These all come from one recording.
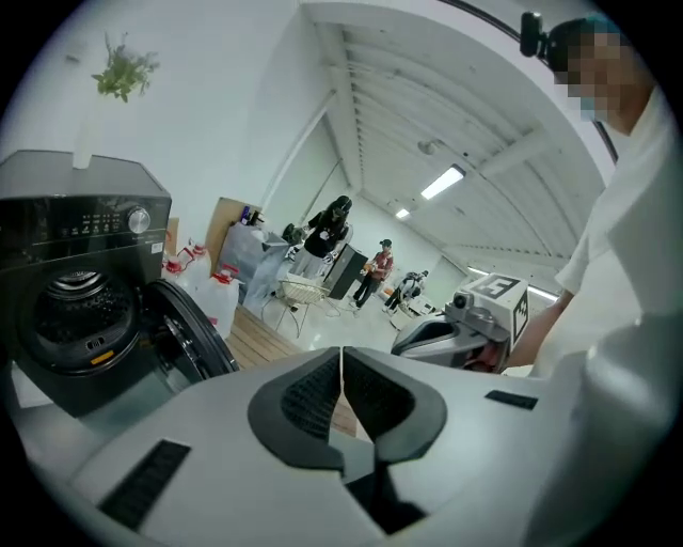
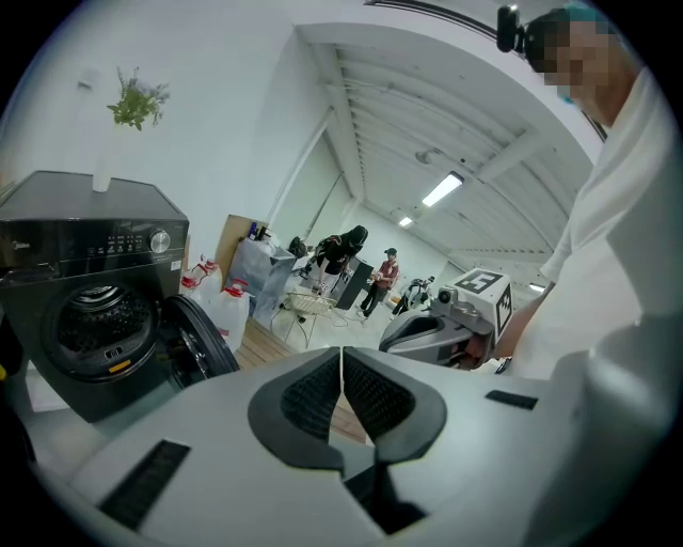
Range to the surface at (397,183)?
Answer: The surface at (397,183) has a depth from the camera of 3.13 m.
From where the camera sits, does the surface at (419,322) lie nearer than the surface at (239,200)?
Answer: yes
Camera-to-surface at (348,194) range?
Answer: The camera is separated from the surface at (348,194) by 4.65 m.
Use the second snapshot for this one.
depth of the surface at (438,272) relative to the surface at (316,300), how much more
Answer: The depth of the surface at (438,272) exceeds that of the surface at (316,300) by 3.04 m.
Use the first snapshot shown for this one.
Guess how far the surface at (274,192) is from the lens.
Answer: The camera sees the surface at (274,192) at a depth of 2.08 m.
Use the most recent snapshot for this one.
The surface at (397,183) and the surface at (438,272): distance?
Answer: Between the surface at (397,183) and the surface at (438,272), the distance is 3.10 m.
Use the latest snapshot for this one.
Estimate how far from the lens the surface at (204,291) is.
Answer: Along the camera's viewing axis, the surface at (204,291) is 0.72 m out.
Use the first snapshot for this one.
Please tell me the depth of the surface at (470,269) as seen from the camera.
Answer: Relative to the camera, the surface at (470,269) sits at a depth of 4.35 m.
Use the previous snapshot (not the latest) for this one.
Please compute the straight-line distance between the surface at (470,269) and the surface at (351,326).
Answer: The estimated distance from the surface at (351,326) to the surface at (470,269) is 4.42 m.
